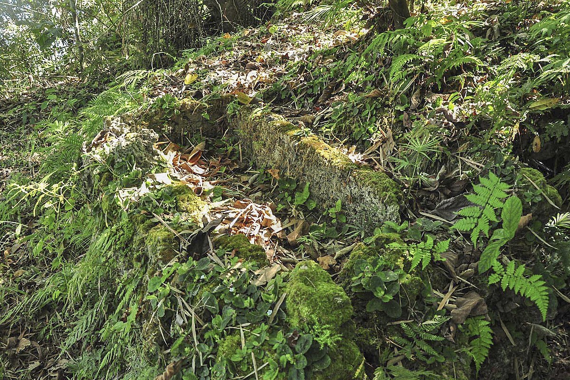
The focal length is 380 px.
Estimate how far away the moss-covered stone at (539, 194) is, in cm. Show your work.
Endpoints: (518, 169), (558, 211)
Real span ≈ 30.9 cm
Span in the image = √((558 - 518)² + (211 - 169)²) = 58 px
Distance from the camera = focal length · real span / span in the image = 380 · 30.9 / 58 = 202.4 cm
